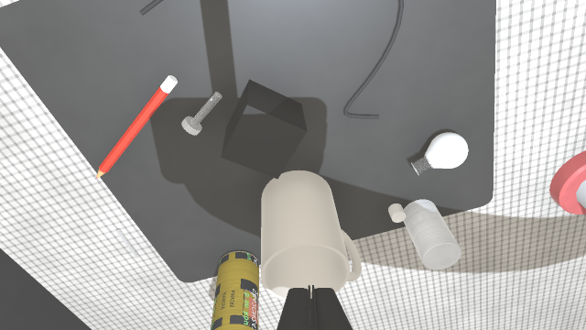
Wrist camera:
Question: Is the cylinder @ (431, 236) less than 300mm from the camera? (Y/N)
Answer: N

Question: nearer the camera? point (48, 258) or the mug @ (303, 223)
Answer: The mug @ (303, 223)

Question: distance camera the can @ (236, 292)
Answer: Approx. 42cm

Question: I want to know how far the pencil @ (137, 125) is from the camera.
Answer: Approx. 36cm

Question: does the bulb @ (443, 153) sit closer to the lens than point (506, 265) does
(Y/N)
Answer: Y

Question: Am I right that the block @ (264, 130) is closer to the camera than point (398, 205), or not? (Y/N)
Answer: Y

